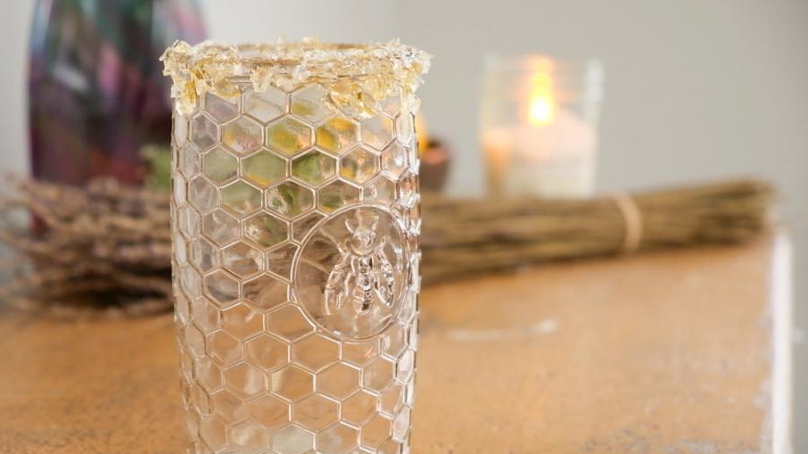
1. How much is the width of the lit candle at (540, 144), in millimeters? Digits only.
66
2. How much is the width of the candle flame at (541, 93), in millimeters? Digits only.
14
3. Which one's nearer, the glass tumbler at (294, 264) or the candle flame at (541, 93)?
glass tumbler
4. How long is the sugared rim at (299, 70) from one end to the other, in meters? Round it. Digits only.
0.08
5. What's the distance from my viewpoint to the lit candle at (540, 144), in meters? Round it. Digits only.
0.98
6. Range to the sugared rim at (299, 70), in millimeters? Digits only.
519
